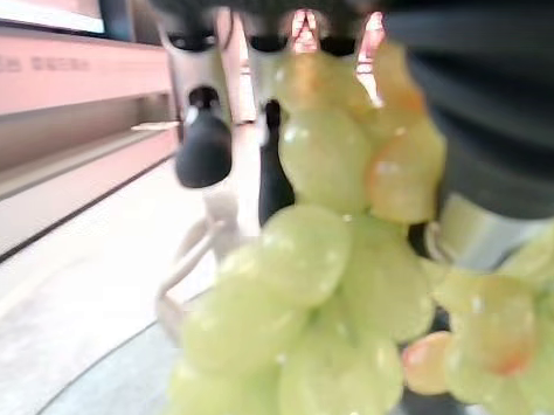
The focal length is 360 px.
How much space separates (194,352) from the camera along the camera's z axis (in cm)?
9.2

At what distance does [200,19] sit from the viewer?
3.59 inches

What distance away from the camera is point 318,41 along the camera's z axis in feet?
0.33

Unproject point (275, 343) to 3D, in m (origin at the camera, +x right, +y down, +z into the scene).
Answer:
(0.000, 0.033, 0.090)

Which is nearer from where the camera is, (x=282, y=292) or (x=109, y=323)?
(x=282, y=292)

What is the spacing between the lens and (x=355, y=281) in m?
0.10

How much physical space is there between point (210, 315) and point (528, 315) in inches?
3.91

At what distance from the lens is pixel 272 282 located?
0.291ft

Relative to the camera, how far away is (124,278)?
1.25 meters

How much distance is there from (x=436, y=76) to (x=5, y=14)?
6.641 ft

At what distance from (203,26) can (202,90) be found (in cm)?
2.1

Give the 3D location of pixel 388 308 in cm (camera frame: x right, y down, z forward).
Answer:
(2.9, 2.6, 9.1)

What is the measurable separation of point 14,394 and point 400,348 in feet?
3.14

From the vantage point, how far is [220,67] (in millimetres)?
115

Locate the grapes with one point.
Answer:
(326,309)

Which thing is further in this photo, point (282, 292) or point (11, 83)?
point (11, 83)

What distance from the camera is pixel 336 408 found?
0.263 ft

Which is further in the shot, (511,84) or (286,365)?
(286,365)
